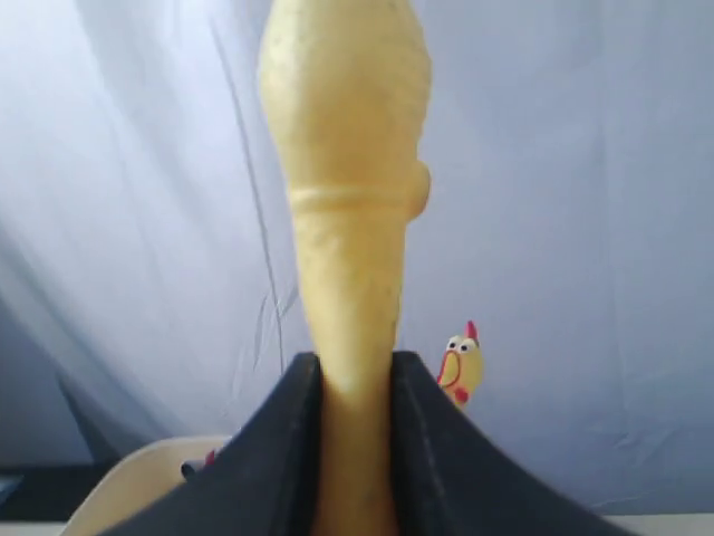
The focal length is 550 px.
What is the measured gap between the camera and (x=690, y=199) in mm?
530

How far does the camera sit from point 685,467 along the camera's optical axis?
636 millimetres

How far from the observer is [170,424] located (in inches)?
32.52

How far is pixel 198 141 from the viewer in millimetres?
642

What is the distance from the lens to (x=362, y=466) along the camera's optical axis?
100 millimetres

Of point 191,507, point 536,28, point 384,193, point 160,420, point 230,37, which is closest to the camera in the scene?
point 191,507

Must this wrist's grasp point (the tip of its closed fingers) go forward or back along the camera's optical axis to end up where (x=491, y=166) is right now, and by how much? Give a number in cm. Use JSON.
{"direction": "forward", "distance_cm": 44.7}

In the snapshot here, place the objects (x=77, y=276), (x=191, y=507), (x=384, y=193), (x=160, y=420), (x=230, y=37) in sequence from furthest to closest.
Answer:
(x=160, y=420) > (x=77, y=276) > (x=230, y=37) > (x=384, y=193) > (x=191, y=507)

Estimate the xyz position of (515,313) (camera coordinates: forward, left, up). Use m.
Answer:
(0.619, -0.181, -0.077)

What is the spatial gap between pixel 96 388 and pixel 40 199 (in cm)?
39.8

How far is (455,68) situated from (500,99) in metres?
0.054

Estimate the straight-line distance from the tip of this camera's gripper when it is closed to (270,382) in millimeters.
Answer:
654

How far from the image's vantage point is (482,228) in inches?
23.35

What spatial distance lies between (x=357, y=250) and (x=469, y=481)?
48mm

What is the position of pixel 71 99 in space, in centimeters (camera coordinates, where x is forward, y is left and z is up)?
(66.9, 34.1, 17.5)

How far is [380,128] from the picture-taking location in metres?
0.106

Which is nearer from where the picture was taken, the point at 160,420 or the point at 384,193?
the point at 384,193

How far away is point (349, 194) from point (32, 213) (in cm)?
77.6

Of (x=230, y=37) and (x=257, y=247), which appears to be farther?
(x=257, y=247)

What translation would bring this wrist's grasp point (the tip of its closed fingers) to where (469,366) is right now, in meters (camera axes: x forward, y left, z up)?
(0.363, -0.100, -0.075)

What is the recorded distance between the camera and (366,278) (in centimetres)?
10.6

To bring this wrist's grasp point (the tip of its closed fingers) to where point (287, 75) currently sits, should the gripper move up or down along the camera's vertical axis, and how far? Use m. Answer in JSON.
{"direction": "up", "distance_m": 0.064}

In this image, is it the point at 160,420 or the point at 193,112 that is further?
the point at 160,420

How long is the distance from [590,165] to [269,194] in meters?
0.347

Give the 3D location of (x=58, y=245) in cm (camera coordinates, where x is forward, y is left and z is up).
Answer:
(75.7, 40.5, 0.0)

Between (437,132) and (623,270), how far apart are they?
238mm

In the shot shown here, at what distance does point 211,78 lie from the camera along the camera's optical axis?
0.611m
